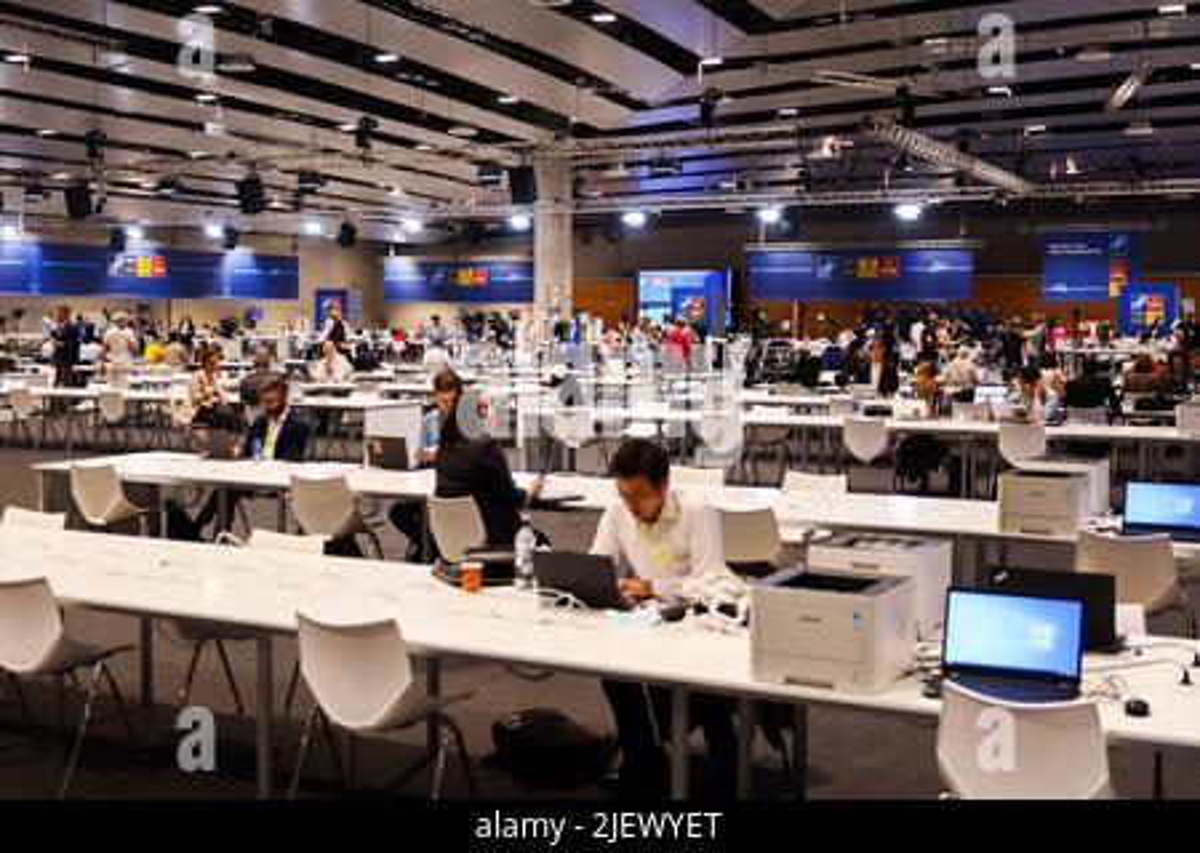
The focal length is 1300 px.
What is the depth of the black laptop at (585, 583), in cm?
405.5
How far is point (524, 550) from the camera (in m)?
4.41
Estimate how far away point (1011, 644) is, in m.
3.23
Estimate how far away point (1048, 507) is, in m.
5.56
